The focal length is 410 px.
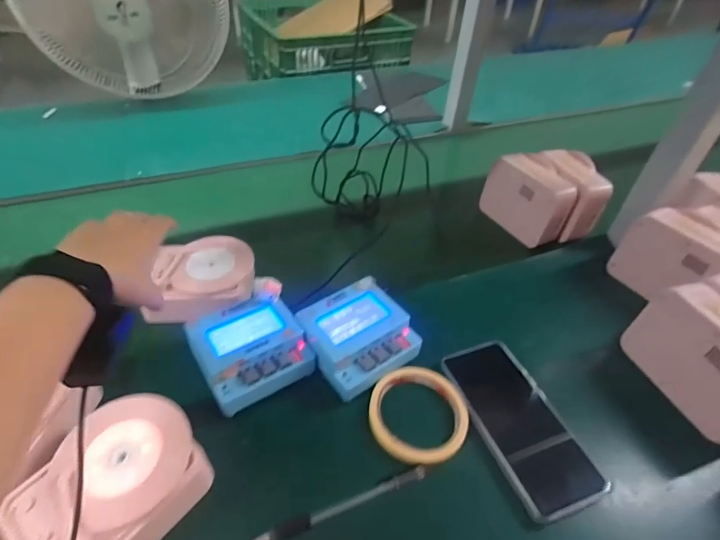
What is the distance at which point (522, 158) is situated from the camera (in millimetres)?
633

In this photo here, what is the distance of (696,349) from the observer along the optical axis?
41.0cm

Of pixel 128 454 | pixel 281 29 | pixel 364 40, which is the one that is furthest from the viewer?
pixel 281 29

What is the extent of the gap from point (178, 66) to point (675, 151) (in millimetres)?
956

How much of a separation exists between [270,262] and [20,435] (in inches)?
19.16

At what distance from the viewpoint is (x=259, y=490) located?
0.358 m

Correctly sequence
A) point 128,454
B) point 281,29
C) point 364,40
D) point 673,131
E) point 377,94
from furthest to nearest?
point 281,29, point 364,40, point 377,94, point 673,131, point 128,454

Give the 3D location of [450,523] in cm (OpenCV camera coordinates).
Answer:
(7.5, 21.5, 35.0)

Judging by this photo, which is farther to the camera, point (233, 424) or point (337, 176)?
point (337, 176)

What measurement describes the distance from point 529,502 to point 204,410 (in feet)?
0.973

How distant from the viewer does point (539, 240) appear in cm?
61.6

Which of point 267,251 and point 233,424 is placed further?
point 267,251

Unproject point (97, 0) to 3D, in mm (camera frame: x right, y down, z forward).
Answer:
(-506, -516, 754)

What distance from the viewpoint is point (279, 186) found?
0.682 metres

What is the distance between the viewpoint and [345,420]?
0.399m

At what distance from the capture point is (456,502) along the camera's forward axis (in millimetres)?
356

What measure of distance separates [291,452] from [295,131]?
754 millimetres

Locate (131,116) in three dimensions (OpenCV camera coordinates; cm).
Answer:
(-53.2, -35.4, 91.4)

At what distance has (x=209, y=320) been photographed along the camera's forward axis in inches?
16.48

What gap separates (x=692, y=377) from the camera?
1.360ft

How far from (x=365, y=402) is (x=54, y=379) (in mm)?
264

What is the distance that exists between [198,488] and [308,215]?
1.477ft

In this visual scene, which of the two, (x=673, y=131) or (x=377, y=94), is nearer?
(x=673, y=131)
